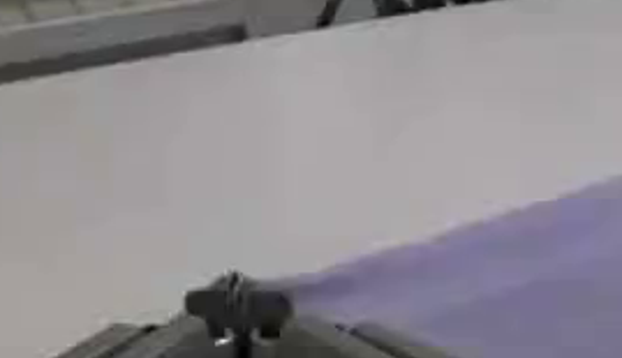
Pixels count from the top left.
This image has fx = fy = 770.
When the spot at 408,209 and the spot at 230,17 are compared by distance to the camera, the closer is the spot at 408,209.
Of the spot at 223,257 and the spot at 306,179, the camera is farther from the spot at 306,179.
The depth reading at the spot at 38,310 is 24.1 centimeters.
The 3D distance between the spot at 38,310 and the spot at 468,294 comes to 14.1 centimeters.
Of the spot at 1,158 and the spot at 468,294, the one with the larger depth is the spot at 1,158.
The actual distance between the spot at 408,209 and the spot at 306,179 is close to 4.6 centimeters.
